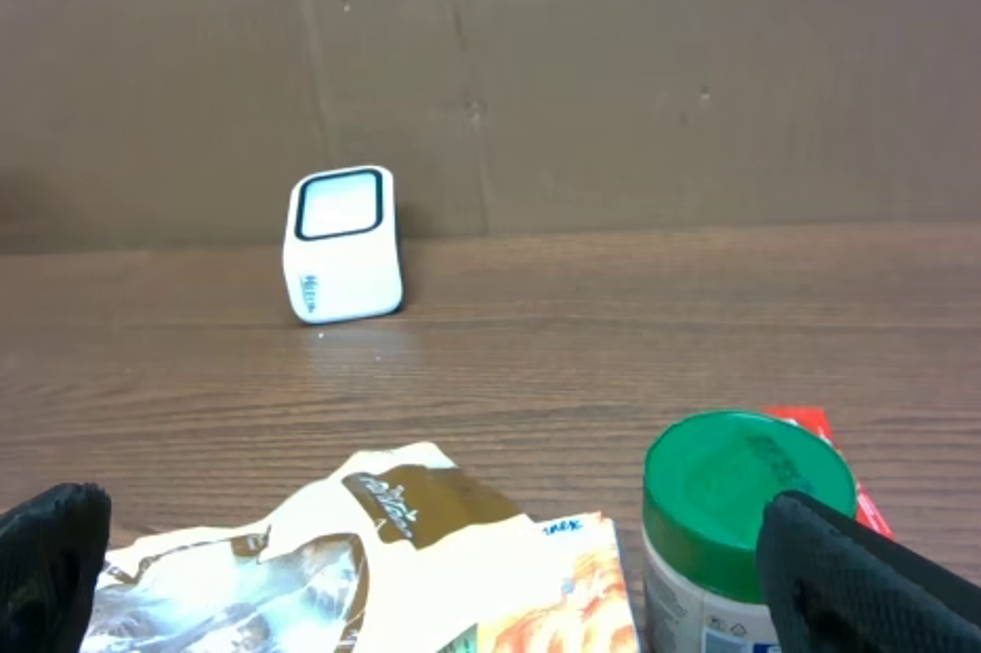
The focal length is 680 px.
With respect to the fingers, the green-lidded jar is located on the right.
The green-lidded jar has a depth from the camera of 0.23m.
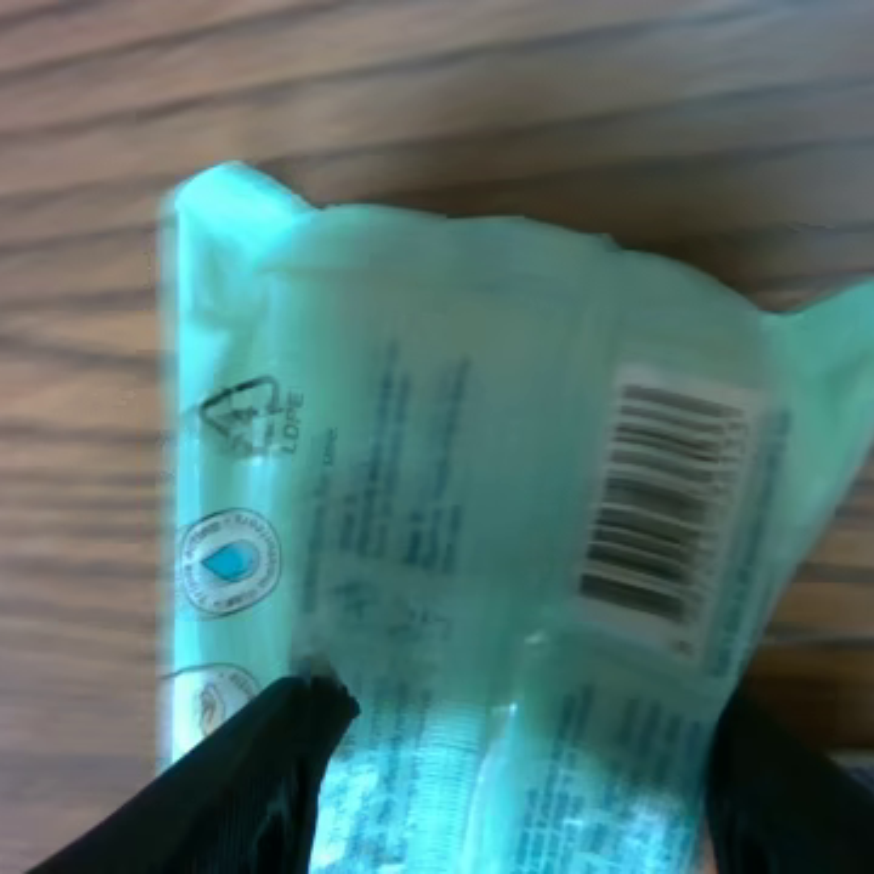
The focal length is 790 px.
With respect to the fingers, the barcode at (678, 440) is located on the right.
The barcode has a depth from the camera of 0.08m.
